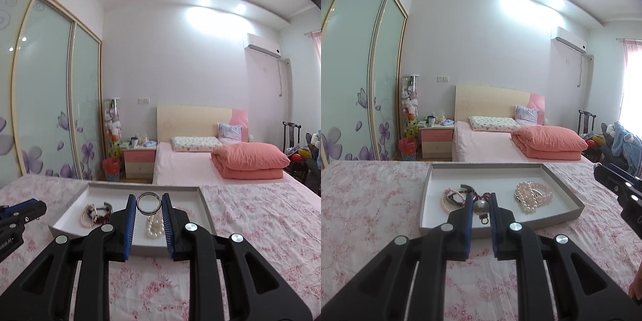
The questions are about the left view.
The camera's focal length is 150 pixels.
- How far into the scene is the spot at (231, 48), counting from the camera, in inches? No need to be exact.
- About 73 inches.
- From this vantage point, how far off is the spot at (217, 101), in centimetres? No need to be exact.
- I'd estimate 218 centimetres.
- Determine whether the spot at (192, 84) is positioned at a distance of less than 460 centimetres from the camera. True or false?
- True.
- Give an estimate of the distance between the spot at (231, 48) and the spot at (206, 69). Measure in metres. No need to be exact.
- My estimate is 0.69 metres.
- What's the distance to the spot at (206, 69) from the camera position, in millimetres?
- It's 2025 millimetres away.
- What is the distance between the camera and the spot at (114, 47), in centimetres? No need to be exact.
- The depth is 191 centimetres.
